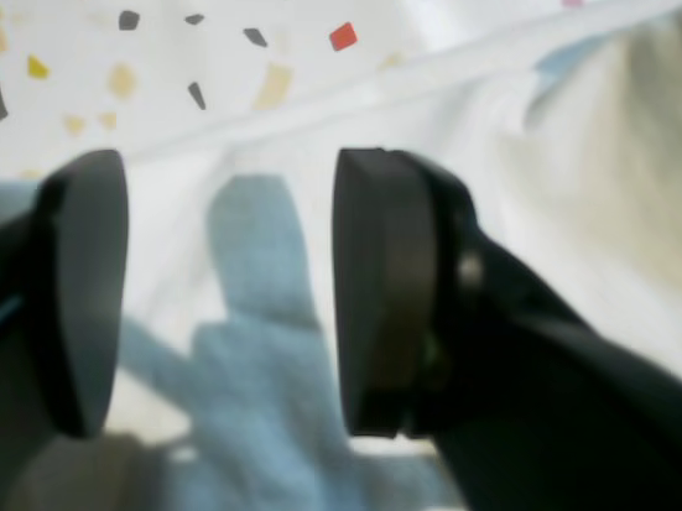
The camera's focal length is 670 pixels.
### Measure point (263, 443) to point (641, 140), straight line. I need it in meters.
0.13 m

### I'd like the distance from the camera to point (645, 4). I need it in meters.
0.22 m

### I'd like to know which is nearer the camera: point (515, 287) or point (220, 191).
Point (515, 287)

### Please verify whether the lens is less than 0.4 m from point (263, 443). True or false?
True

